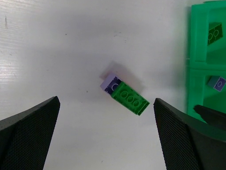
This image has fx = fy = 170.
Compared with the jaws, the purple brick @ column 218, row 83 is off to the right.
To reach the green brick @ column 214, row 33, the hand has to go right.
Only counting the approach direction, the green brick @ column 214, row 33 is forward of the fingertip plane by 8 inches.
